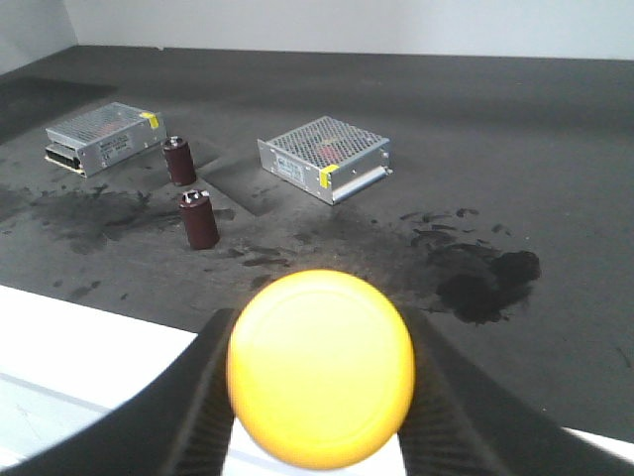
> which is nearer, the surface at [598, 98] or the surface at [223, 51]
The surface at [598, 98].
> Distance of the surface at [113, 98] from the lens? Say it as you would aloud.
Eighty-five centimetres.
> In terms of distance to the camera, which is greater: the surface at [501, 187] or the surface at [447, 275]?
The surface at [501, 187].
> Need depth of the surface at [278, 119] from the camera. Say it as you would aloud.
Seventy-three centimetres.
